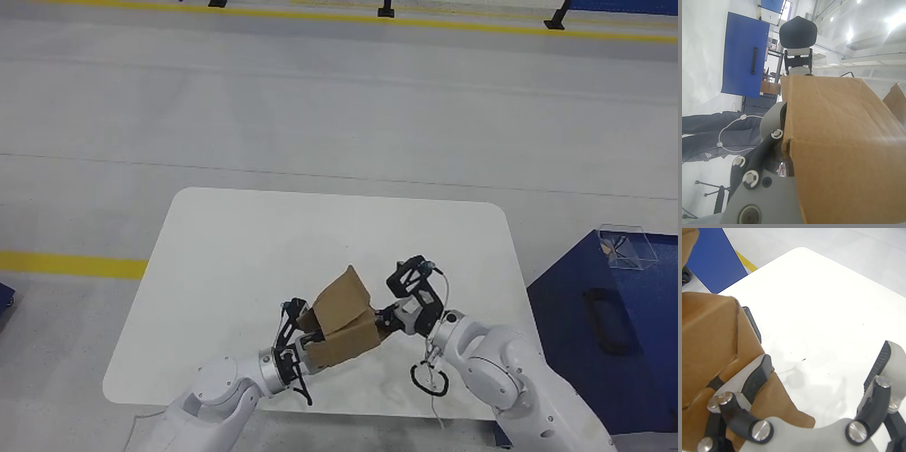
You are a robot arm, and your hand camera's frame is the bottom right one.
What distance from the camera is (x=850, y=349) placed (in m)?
0.35

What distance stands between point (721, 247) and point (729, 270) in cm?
20.2

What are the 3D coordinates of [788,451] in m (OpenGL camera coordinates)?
(-0.002, -0.045, -0.051)

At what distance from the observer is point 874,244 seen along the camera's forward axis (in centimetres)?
167.7

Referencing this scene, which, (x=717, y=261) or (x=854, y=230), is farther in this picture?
(x=854, y=230)

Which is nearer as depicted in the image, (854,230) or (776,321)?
(776,321)

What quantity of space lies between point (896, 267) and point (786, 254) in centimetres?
149.0

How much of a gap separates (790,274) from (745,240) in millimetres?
2719

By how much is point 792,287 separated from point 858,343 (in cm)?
32.9

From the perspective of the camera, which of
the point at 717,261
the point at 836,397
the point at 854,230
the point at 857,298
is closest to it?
the point at 836,397

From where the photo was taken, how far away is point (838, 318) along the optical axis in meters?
0.41

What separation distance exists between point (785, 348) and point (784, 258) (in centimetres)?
48.3

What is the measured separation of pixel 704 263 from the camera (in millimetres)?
1189

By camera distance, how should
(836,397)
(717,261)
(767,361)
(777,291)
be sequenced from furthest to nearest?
(717,261), (777,291), (836,397), (767,361)

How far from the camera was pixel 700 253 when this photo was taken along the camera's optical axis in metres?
1.13

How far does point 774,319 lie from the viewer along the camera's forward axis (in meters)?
0.45

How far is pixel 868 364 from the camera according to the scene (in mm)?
319

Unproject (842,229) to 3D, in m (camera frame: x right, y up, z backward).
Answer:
(0.820, 1.848, -2.066)

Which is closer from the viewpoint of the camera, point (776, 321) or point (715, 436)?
point (715, 436)

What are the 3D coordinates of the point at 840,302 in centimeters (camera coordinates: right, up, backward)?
(16.5, 13.1, -43.9)

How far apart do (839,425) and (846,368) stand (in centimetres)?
29.7

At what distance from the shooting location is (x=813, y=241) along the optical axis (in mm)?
2029

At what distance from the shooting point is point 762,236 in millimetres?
2489
